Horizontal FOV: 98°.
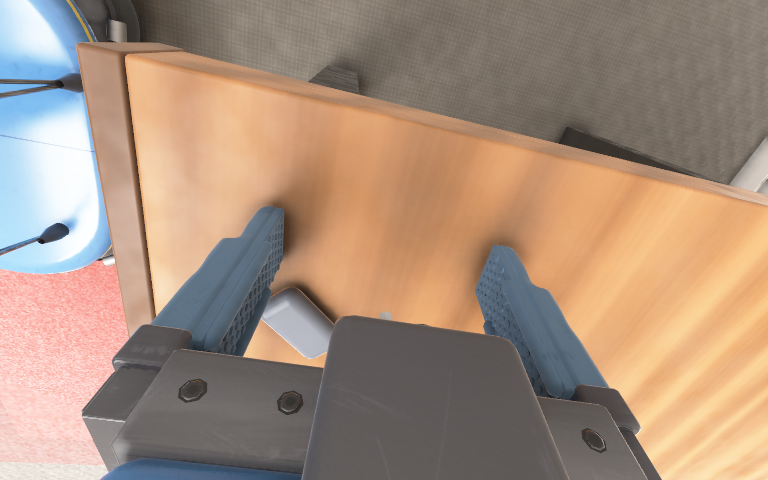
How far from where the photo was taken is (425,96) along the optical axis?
2.703 feet

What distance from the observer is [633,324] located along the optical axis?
20.4 centimetres

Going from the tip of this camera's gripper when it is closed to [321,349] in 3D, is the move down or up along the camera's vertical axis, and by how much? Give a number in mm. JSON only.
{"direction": "down", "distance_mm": 52}

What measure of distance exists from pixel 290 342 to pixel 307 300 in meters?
0.03

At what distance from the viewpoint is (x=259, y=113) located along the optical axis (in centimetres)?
12.8

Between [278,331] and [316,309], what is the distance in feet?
0.07

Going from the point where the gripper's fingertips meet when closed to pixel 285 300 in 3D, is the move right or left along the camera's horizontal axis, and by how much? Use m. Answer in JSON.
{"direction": "left", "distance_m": 0.048}

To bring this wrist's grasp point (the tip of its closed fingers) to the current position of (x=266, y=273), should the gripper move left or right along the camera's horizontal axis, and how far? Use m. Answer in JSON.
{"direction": "left", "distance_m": 0.047}

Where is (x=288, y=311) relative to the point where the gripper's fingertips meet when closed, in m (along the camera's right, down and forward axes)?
(-0.047, 0.029, 0.005)

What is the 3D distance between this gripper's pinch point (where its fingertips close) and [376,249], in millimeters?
7

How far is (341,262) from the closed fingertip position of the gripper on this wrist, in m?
0.02

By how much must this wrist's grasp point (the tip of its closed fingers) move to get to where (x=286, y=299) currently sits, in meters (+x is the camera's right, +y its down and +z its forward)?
(-0.048, 0.023, 0.003)

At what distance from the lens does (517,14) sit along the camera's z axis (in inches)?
29.61

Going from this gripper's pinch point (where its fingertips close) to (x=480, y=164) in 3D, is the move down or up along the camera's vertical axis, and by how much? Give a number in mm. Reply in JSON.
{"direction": "up", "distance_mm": 38}

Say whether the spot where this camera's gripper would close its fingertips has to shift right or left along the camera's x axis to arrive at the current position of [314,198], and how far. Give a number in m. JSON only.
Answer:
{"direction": "left", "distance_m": 0.031}

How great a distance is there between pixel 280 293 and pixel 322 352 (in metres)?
0.04

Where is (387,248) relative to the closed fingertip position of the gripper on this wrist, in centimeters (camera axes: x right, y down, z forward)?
(0.1, -0.1, 0.5)

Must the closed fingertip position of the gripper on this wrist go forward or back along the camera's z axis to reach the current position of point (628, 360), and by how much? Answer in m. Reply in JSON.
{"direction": "forward", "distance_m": 0.063}

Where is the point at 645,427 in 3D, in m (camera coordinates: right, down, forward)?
(0.206, 0.148, 0.265)

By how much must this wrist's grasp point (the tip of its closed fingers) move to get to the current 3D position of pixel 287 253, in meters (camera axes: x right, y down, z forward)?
(-0.047, 0.001, 0.002)
